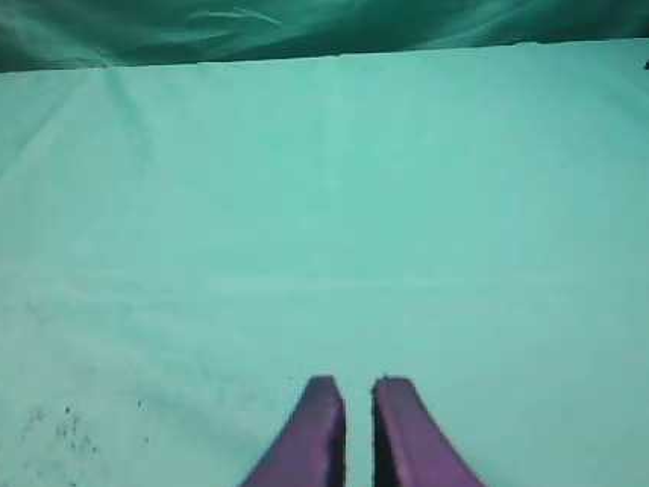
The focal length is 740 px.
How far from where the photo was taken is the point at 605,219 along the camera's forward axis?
0.412 m

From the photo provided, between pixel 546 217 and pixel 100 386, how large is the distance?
0.824 feet

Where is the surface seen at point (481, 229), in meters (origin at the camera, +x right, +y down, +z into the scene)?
(0.088, -0.008, 0.414)

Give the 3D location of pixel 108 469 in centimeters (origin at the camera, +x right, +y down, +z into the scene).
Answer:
(-8.4, 8.8, 30.1)

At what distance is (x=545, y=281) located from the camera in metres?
0.371

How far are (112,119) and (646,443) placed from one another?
455 mm

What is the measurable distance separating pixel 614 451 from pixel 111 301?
251 mm

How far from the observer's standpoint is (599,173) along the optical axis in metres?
0.454

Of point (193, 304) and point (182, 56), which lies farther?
point (182, 56)

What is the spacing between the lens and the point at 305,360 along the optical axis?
0.341 meters

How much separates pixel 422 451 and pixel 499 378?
23.9 cm

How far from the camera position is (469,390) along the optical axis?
0.315 meters

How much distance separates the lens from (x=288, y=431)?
0.096 m

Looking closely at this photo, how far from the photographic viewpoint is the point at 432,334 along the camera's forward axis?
34.6cm

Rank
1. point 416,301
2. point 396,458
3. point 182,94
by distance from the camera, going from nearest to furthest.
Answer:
point 396,458 → point 416,301 → point 182,94

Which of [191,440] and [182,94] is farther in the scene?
[182,94]

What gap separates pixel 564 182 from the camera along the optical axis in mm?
448

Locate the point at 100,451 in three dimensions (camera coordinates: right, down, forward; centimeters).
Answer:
(-9.0, 8.4, 31.0)

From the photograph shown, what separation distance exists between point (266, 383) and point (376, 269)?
0.094 metres

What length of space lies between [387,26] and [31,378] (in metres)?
0.460

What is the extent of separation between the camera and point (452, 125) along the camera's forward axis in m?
0.526

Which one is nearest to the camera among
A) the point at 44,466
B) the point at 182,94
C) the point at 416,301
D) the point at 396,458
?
the point at 396,458
